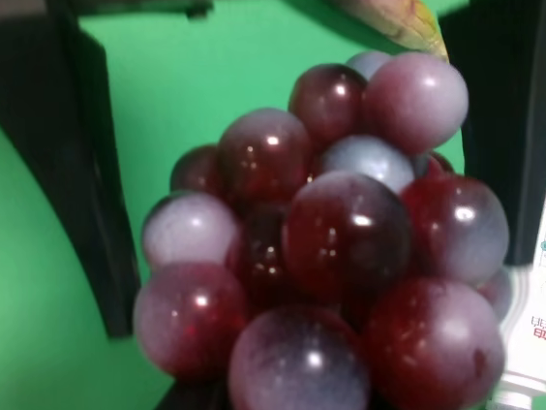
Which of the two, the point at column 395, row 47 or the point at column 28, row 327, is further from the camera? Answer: the point at column 395, row 47
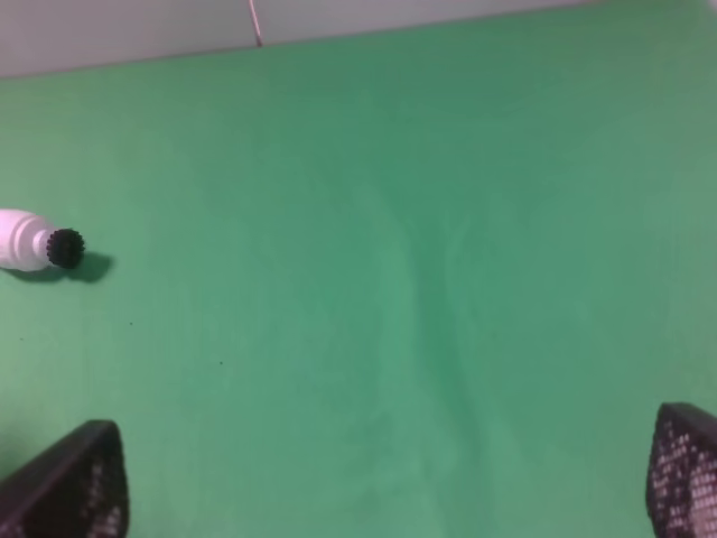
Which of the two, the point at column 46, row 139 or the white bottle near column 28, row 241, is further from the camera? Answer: the point at column 46, row 139
